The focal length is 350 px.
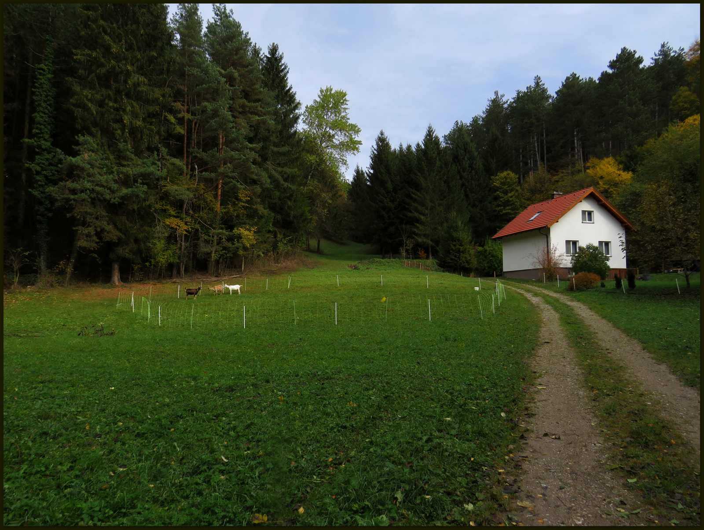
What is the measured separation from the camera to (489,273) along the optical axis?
40000 millimetres

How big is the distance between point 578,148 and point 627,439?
196ft

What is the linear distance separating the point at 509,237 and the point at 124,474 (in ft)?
125

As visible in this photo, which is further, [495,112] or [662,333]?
[495,112]

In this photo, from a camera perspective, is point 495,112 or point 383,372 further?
point 495,112

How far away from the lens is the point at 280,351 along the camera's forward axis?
9914 millimetres

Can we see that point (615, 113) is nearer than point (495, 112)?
Yes

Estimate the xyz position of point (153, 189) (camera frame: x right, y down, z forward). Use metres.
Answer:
(-14.38, -5.43, 25.08)

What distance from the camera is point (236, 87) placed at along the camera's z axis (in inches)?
1156

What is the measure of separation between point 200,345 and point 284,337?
2.57 m

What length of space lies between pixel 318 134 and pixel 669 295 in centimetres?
3742

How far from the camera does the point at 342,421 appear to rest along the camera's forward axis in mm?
5602

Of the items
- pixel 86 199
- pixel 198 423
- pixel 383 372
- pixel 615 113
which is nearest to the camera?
pixel 198 423

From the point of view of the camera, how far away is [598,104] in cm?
4866

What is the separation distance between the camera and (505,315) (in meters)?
14.9

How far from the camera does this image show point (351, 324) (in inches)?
534

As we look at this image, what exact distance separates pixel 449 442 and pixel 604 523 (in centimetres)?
187

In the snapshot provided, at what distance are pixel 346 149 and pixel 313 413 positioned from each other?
40966mm

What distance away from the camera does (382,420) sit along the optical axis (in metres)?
5.70

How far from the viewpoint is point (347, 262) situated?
45.6 metres

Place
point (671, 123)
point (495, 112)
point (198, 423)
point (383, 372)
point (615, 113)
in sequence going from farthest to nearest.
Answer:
1. point (495, 112)
2. point (615, 113)
3. point (671, 123)
4. point (383, 372)
5. point (198, 423)

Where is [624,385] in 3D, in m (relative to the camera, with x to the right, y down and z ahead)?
(5.52, 2.44, 7.02)

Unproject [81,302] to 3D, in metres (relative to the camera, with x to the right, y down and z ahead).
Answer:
(-14.89, 2.07, 19.08)
